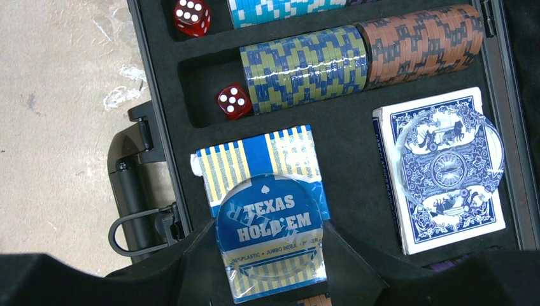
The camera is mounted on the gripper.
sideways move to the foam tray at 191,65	5 cm left.
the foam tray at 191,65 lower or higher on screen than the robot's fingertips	Higher.
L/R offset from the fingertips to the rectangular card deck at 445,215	11 cm right.
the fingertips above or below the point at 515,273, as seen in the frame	Above.
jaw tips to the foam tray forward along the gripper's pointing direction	8 cm.
